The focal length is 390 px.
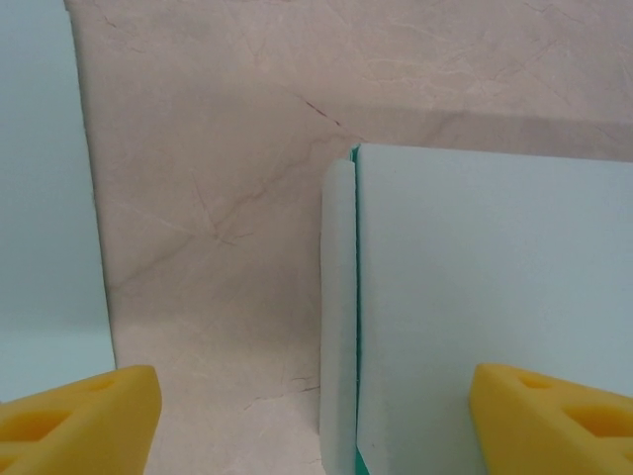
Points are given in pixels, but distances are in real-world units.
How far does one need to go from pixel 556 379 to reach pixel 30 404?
0.104m

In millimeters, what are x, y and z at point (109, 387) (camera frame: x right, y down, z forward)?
(-41, 30, 78)

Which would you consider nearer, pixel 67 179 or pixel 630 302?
pixel 630 302

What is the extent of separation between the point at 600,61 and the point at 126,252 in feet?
0.774

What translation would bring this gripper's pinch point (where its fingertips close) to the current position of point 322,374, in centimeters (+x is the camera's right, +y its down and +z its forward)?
(0.4, 1.6, 5.3)

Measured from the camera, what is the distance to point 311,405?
0.501 feet

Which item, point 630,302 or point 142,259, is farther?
point 142,259

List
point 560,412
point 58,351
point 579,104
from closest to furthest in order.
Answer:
point 560,412 → point 58,351 → point 579,104

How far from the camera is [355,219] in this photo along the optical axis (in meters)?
0.121

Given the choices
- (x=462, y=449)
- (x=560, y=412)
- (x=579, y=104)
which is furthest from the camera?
(x=579, y=104)

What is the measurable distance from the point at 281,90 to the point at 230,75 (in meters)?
0.022

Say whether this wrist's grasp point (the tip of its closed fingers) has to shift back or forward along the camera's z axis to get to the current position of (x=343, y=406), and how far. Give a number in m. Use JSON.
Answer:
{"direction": "forward", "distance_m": 0.021}

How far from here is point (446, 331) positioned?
0.105 meters

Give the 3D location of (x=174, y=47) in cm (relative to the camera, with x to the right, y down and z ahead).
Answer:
(-5.7, -8.1, 16.2)

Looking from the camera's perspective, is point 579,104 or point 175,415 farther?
point 579,104

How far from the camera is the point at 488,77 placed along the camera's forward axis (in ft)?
0.589

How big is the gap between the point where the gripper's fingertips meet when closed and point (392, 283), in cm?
3.6

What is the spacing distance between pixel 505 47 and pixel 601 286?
125mm

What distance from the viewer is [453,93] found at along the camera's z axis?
176mm

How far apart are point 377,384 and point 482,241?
0.174 feet

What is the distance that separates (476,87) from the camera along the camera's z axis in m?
0.178

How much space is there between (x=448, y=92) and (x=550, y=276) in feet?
0.325

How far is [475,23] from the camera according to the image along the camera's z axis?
182 mm

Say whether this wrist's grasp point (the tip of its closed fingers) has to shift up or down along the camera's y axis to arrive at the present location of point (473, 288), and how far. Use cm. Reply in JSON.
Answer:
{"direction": "up", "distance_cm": 2.1}

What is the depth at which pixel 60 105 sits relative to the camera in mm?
151

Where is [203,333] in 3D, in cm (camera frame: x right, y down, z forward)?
(-4.2, 3.7, 15.0)

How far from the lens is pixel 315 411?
0.501 feet
